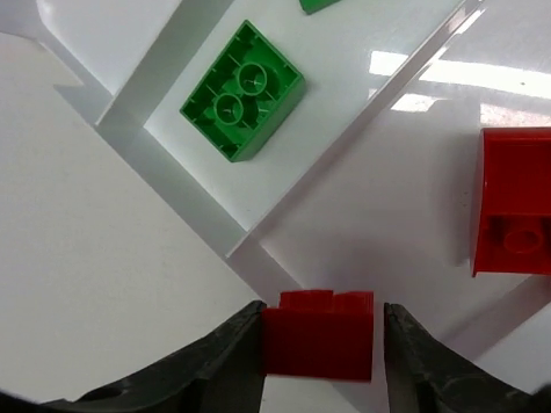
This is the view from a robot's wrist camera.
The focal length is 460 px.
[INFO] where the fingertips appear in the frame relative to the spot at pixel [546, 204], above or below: Below
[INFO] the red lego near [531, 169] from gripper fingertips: 0.084 m
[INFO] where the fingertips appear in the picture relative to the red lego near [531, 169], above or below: Below
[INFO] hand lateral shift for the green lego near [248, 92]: Left 0.034 m
